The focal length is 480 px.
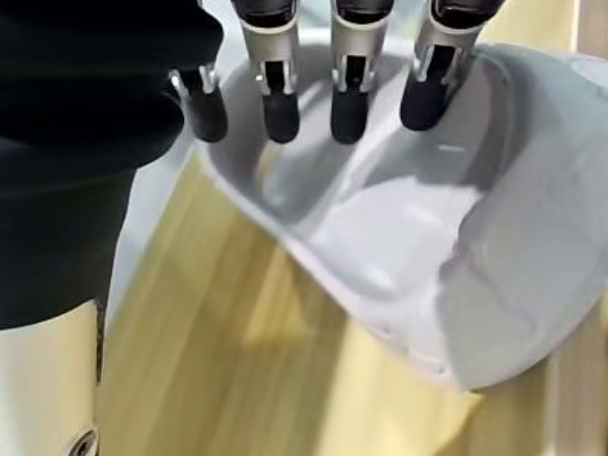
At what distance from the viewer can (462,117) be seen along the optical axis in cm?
14.4

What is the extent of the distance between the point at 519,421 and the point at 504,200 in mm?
64

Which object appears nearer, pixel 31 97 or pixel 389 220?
pixel 31 97

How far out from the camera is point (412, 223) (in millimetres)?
153

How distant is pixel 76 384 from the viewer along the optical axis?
2.95 inches

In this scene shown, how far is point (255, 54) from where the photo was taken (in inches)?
5.58

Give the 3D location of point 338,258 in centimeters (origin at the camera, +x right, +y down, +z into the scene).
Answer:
(1.2, 1.1, 16.7)

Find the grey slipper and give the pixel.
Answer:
(525,228)

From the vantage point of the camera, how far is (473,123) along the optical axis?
14.0 cm

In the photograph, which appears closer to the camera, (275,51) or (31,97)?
(31,97)

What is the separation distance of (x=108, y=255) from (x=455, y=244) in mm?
92

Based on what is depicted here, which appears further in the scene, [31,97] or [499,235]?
[499,235]

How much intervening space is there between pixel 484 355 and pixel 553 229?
1.41 inches

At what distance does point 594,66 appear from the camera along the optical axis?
12.4 centimetres

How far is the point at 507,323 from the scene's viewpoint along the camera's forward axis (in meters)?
0.119

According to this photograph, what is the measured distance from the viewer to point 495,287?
12.0 centimetres

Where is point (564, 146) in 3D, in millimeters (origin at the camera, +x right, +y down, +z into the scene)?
(64, -20, 117)

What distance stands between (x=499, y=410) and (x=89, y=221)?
130 mm
